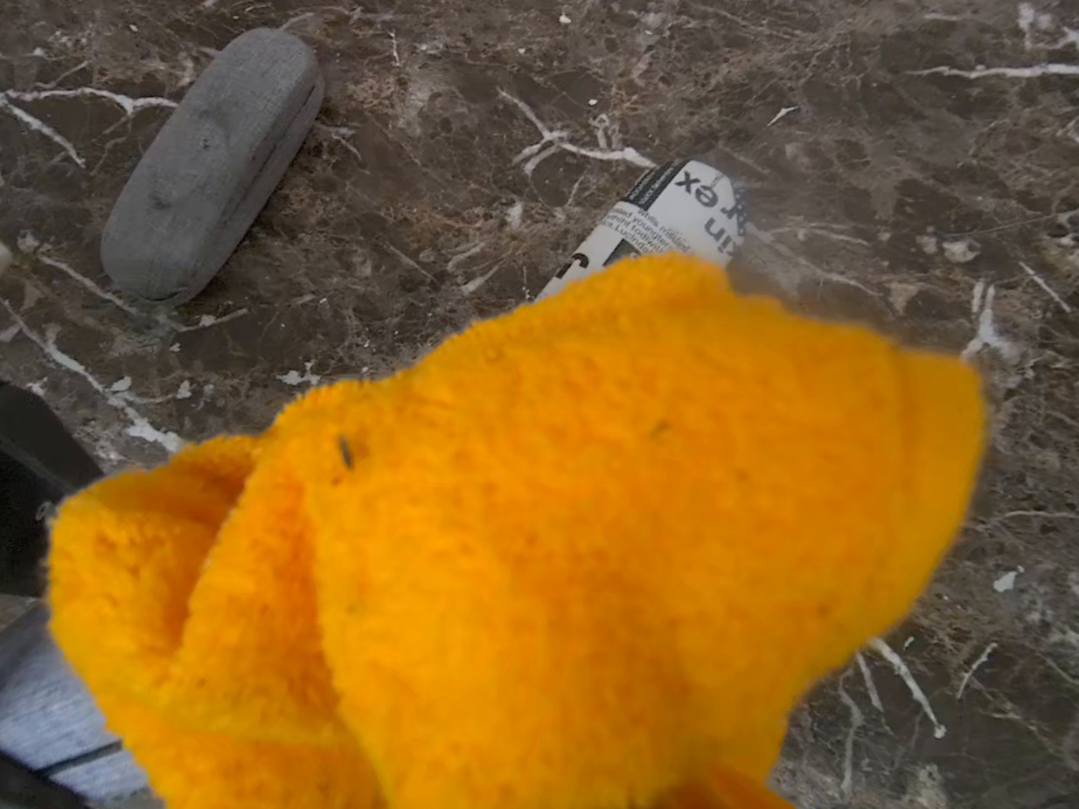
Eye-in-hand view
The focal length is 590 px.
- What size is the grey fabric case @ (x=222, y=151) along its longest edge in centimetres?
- 16.0 cm
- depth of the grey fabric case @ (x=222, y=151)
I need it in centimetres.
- 31.6 cm
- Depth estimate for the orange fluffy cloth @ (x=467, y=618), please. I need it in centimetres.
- 6.3 cm
